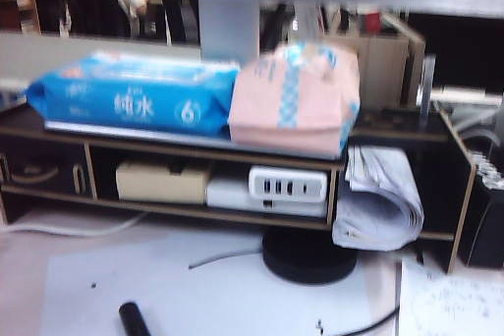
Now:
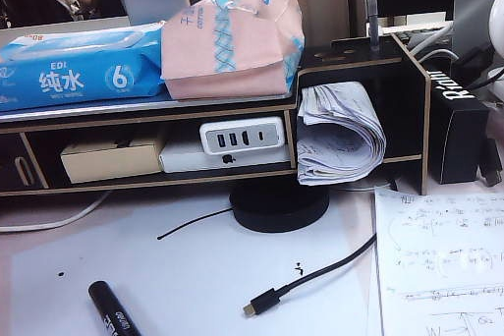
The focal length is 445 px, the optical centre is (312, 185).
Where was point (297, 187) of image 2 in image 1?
[329, 244]
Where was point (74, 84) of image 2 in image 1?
[145, 111]
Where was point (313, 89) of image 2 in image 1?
[360, 152]
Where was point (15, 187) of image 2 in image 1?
[66, 192]
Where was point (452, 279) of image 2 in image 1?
out of view
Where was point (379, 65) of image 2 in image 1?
[425, 141]
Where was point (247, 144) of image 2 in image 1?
[290, 195]
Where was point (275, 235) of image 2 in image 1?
[300, 287]
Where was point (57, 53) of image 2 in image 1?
[136, 79]
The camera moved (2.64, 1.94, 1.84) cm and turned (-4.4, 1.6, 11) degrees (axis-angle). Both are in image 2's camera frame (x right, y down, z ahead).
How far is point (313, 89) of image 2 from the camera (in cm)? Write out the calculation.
In image 1: (360, 152)
Lens distortion: small
Corrected for the turn = (360, 152) rotated by (4.4, -1.6, -11) degrees = (337, 110)
Disparity in x = 337 - 313 = 24 px
Pixels from centre = 337 - 312 = 25 px
Depth = (focal length * move right - pixels from centre * move ahead) / disparity = (445 * 2.64 - 25 * 1.84) / 24 = (1174.8 - 46) / 24 = 1128.8 / 24 = 47.0 cm
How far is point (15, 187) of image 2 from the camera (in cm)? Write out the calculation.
In image 1: (66, 192)
Lens distortion: small
Corrected for the turn = (66, 192) rotated by (4.4, -1.6, -11) degrees = (53, 207)
Disparity in x = 53 - 15 = 38 px
Pixels from centre = 53 - 312 = -259 px
Depth = (focal length * move right - pixels from centre * move ahead) / disparity = (445 * 2.64 - (-259) * 1.84) / 38 = (1174.8 - (-476.56)) / 38 = 1651.36 / 38 = 43.5 cm
